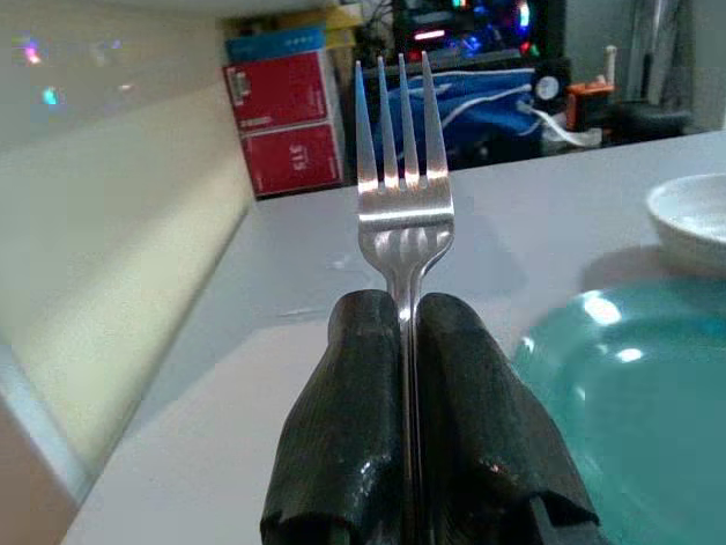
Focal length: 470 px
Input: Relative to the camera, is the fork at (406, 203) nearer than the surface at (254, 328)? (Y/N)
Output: Y
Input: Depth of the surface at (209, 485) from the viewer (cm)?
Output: About 26.3 centimeters
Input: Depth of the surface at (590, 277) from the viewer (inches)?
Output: About 15.5 inches
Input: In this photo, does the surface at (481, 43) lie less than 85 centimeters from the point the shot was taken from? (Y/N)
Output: N
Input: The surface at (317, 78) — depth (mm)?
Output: About 722 millimeters
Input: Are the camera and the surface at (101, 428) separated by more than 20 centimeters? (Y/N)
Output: Y
